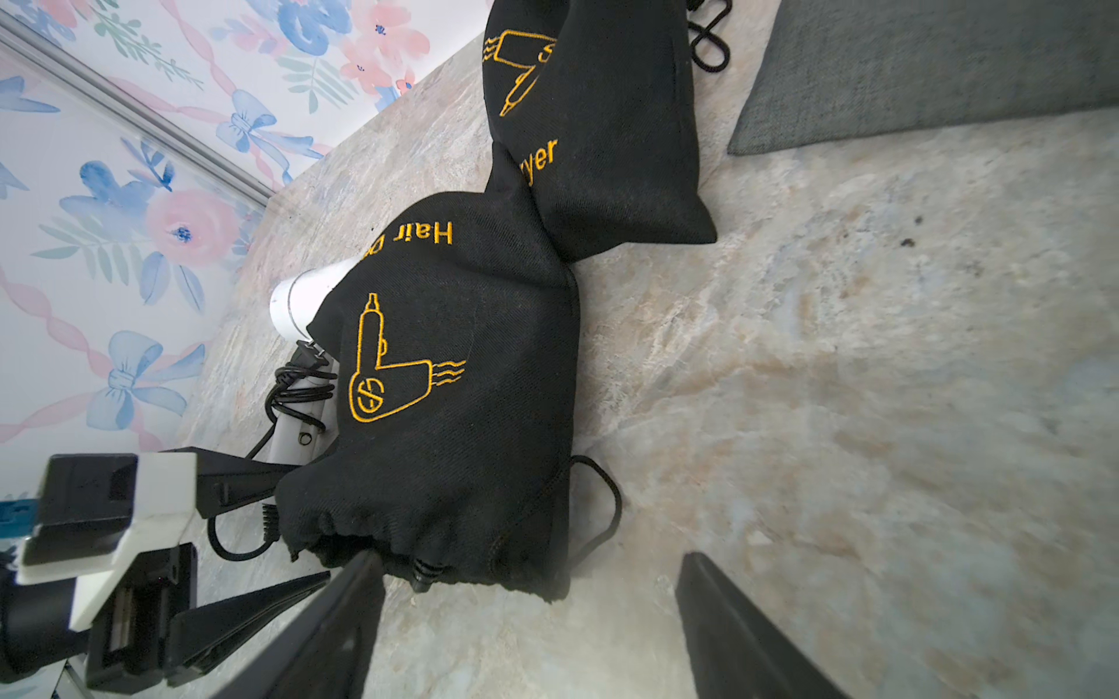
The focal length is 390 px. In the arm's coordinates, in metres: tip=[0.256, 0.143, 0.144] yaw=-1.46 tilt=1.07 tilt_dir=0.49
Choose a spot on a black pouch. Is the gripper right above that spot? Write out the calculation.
Black pouch: at (449, 324)
Going straight down, the gripper lands at: (687, 575)
Gap right in the image ~ -0.094 m
Gap up in the image ~ 0.121 m
Image right, in the arm's axes = (cos(yaw), sin(yaw)) = (cos(-1.46), sin(-1.46)) = (0.111, -0.994)
Image up, in the arm's axes = (-sin(yaw), cos(yaw)) = (0.994, 0.111)
Move = gap right * image right + gap up * image up = -0.094 * (0.111, -0.994) + 0.121 * (0.994, 0.111) = (0.110, 0.107) m
Goal = tip + move = (0.256, 0.143) + (0.110, 0.107) = (0.366, 0.250) m
Distance to move = sqrt(0.110**2 + 0.107**2) = 0.153 m
Lined up (within 0.02 m)? 0.153 >= 0.02, so no
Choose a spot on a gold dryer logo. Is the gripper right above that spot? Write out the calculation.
Gold dryer logo: at (386, 387)
Going straight down, the gripper lands at: (687, 575)
Gap right in the image ~ -0.135 m
Gap up in the image ~ 0.090 m
Image right, in the arm's axes = (cos(yaw), sin(yaw)) = (cos(-1.46), sin(-1.46)) = (0.111, -0.994)
Image up, in the arm's axes = (-sin(yaw), cos(yaw)) = (0.994, 0.111)
Move = gap right * image right + gap up * image up = -0.135 * (0.111, -0.994) + 0.090 * (0.994, 0.111) = (0.074, 0.144) m
Goal = tip + move = (0.256, 0.143) + (0.074, 0.144) = (0.330, 0.287) m
Distance to move = sqrt(0.074**2 + 0.144**2) = 0.162 m
Lined up (within 0.02 m)? 0.162 >= 0.02, so no
